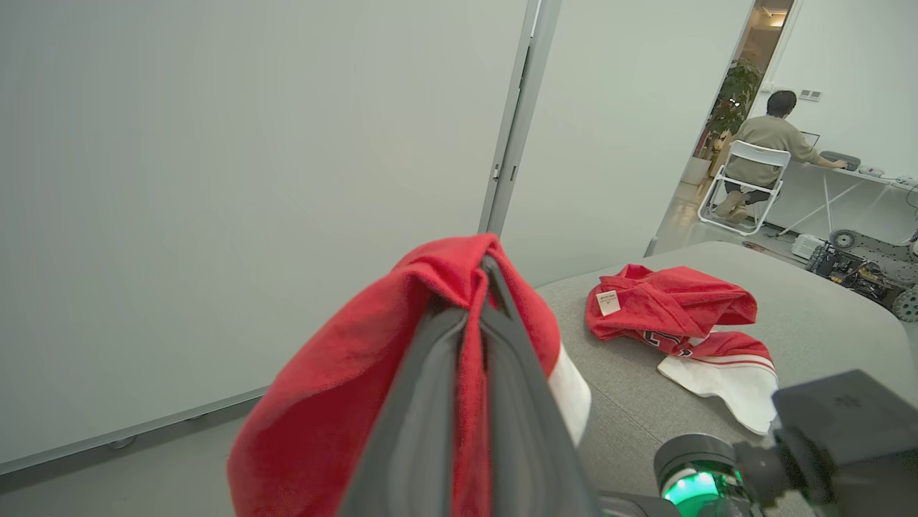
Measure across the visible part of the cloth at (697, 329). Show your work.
True size ≈ 13.7 cm
Edge pixels: (669, 378), (726, 282)
Size in the image = √((726 − 669)² + (378 − 282)²) = 112 px
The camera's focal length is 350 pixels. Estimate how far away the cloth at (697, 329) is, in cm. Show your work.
Distance = focal length × true size / size in the image = 350 × 13.7 / 112 = 42.8 cm
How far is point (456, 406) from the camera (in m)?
0.07
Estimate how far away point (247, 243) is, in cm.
50.6
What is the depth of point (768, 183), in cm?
271.7
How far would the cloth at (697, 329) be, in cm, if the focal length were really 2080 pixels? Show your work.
Distance = focal length × true size / size in the image = 2080 × 13.7 / 112 = 254.4 cm
